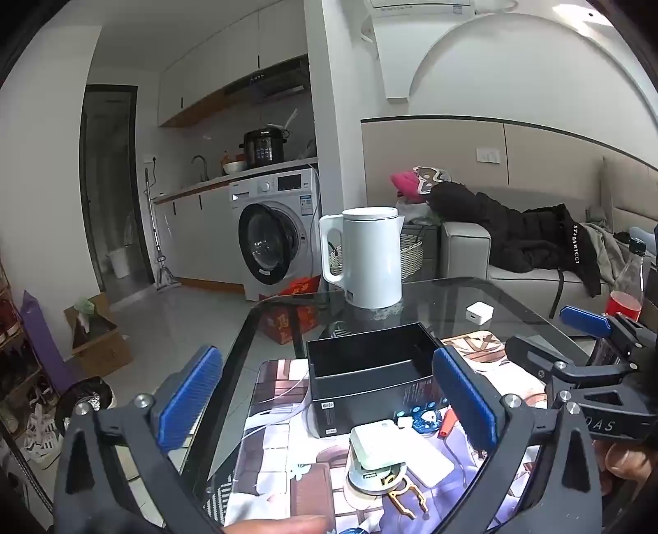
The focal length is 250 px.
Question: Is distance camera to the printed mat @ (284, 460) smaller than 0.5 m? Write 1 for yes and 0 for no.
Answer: 1

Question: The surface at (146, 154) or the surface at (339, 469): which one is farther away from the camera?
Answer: The surface at (146, 154).

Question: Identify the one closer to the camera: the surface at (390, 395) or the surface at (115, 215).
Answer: The surface at (390, 395).

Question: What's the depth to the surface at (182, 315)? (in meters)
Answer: 1.568 m.

